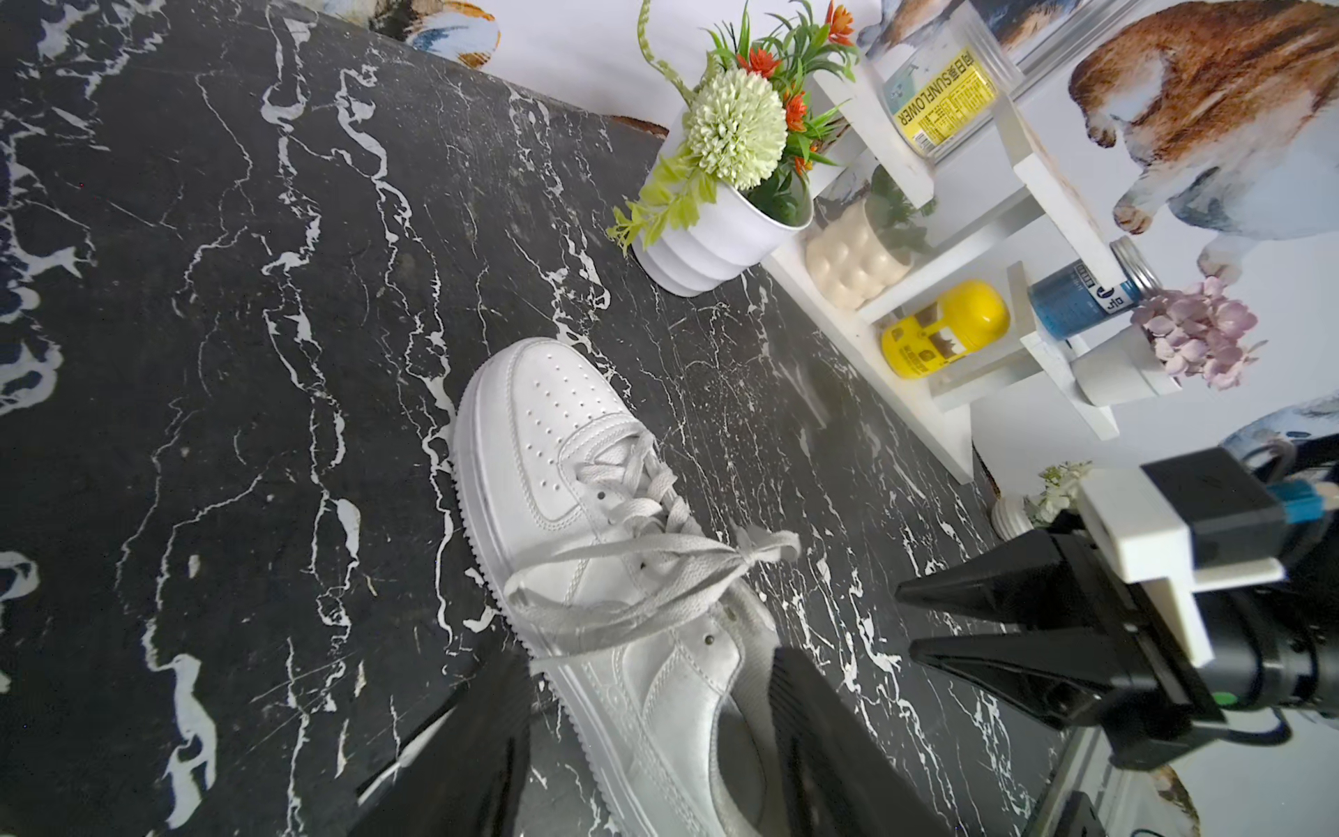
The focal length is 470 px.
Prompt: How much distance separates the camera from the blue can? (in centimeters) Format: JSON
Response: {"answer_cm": 46.4}

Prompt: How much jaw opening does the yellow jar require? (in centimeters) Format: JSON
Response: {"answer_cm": 6.7}

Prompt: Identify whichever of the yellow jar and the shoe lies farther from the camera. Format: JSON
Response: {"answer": "yellow jar"}

